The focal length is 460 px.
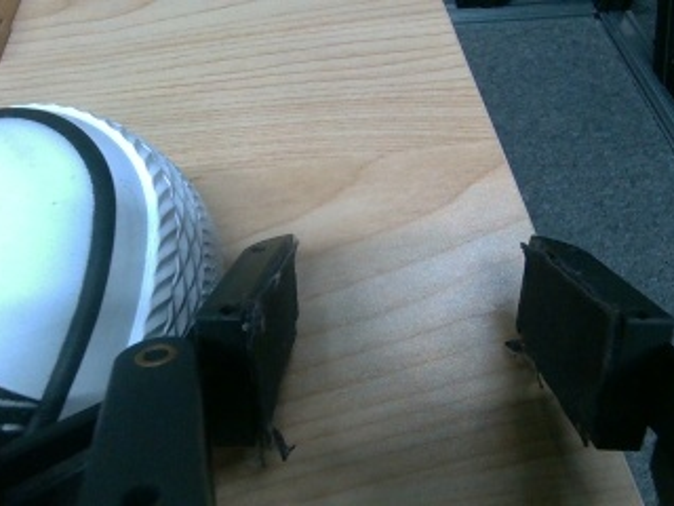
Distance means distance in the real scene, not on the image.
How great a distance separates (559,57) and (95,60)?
1.174m

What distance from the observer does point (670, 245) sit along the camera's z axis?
809 mm

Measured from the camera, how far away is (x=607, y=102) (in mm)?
993

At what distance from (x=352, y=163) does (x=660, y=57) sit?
1.262 m

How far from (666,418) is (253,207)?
0.102m

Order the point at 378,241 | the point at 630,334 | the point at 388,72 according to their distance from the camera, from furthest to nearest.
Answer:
the point at 388,72
the point at 378,241
the point at 630,334

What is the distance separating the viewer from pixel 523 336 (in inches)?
3.96

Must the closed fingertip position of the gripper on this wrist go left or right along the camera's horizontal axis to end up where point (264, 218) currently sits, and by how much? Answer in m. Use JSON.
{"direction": "left", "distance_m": 0.035}

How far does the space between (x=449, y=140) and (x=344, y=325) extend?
66 millimetres

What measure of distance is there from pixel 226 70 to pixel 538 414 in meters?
0.140

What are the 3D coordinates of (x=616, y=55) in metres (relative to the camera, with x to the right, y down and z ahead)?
(0.680, -0.481, 1.069)

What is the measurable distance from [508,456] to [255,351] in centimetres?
6.0

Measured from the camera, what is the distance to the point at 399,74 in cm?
15.1

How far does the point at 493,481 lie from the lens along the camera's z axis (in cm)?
9.1

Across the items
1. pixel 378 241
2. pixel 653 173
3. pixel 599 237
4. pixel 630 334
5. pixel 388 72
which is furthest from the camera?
pixel 653 173

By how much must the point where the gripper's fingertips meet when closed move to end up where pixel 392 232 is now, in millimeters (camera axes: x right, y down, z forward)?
(-1, -12, 9)

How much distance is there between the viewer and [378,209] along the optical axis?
0.411ft

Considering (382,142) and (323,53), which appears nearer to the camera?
(382,142)

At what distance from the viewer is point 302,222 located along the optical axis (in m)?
0.125

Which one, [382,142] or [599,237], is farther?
[599,237]

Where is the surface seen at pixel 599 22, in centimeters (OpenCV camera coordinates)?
(67.8, -59.7, 113.6)

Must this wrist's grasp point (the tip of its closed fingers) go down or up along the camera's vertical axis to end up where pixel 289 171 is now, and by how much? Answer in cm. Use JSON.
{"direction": "up", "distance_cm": 3.0}

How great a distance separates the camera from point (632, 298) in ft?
0.214

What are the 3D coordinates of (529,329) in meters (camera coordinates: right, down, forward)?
(0.039, 0.016, 0.091)

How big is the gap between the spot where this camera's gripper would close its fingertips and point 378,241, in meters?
0.013

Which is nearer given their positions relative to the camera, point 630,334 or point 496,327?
point 630,334

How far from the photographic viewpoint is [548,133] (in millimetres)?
955
